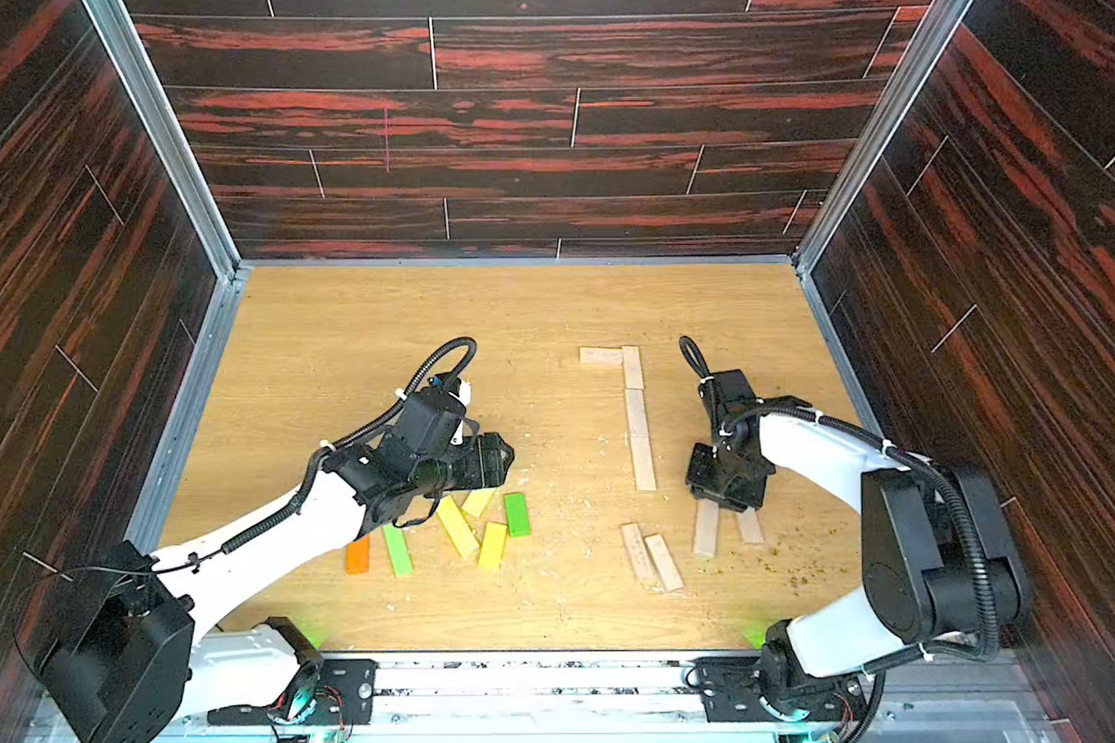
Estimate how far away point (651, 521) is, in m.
0.895
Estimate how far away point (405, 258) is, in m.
1.258
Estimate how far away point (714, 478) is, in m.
0.809
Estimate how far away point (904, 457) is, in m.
0.519
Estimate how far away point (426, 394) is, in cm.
65.6
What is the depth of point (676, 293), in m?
1.175
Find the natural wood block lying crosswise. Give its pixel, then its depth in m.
(589, 355), 1.060 m
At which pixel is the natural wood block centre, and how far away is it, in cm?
(639, 426), 98.1 cm
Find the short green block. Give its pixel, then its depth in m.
(517, 503), 0.900 m
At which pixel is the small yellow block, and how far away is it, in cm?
(491, 551), 85.1 cm
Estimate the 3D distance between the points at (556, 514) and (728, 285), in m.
0.588
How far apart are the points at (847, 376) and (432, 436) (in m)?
0.852
